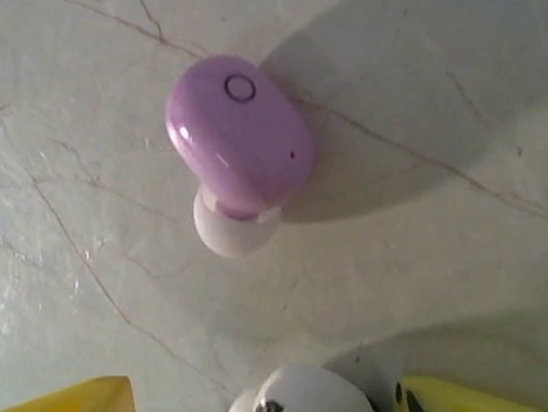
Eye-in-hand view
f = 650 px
depth of the spot at pixel (245, 138) - 3.1 in
the spot at pixel (460, 109) camera depth - 3.1 in
front-most of the spot at pixel (179, 324), the spot at pixel (429, 166) - the spot at pixel (429, 166)
3D dist the spot at pixel (164, 48) to the spot at pixel (179, 324) - 1.8 in
Euclidean distance the spot at pixel (522, 69) to the spot at pixel (499, 15) - 0.3 in
distance from camera to the spot at pixel (522, 69) - 2.9 in
the spot at pixel (164, 48) camera range - 3.7 in
